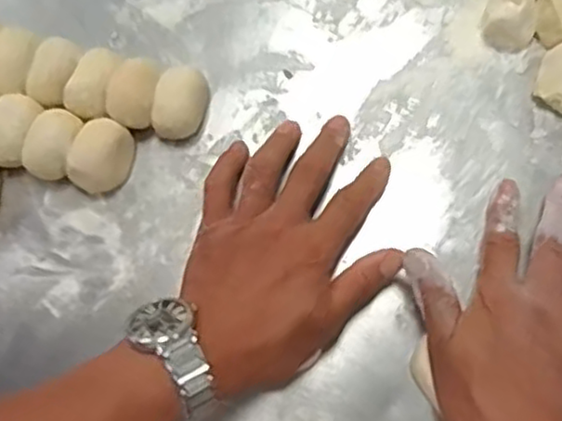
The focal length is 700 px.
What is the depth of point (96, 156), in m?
0.46
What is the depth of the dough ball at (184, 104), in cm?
48.6
